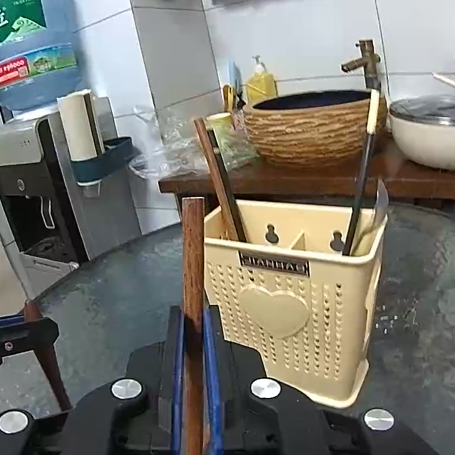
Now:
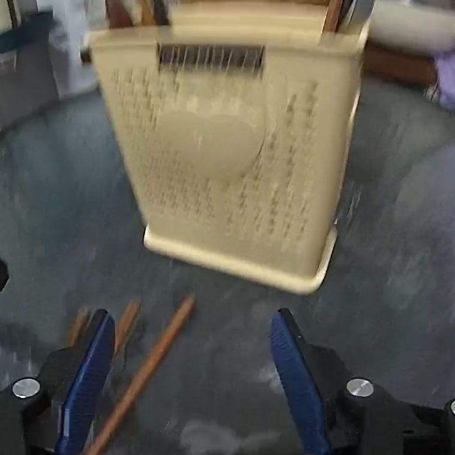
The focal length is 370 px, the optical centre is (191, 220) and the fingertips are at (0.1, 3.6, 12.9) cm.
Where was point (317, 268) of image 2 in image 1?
[352, 391]
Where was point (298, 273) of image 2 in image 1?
[336, 396]
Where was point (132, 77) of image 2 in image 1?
[221, 267]
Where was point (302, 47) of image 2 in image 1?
[332, 260]
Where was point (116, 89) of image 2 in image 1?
[210, 273]
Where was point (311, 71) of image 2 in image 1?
[338, 274]
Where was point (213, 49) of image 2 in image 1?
[276, 259]
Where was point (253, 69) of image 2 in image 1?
[302, 271]
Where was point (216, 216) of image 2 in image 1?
[277, 360]
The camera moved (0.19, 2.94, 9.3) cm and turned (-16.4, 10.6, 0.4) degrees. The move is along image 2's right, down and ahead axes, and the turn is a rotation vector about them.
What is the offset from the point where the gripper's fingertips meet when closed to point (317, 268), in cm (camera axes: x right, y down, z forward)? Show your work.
In image 1: (352, 391)
Lens distortion: too large to triangulate
Depth ≈ 23.2 cm
Right of the camera ≈ 8.3 cm
Down from the camera ≈ 3.2 cm
From the fingertips = (right, down, depth) - fingertips = (8.3, 3.2, 23.2) - (0.1, 3.6, 12.9) = (8.2, -0.4, 10.3) cm
Would the fingertips close on that exact spot? no
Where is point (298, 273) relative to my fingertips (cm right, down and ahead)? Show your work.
In image 1: (336, 396)
Lens distortion: too large to triangulate
Depth ≈ 22.4 cm
Right of the camera ≈ 6.7 cm
Down from the camera ≈ 3.3 cm
From the fingertips = (right, down, depth) - fingertips = (6.7, 3.3, 22.4) - (0.1, 3.6, 12.9) = (6.6, -0.3, 9.5) cm
Would the fingertips close on that exact spot? no
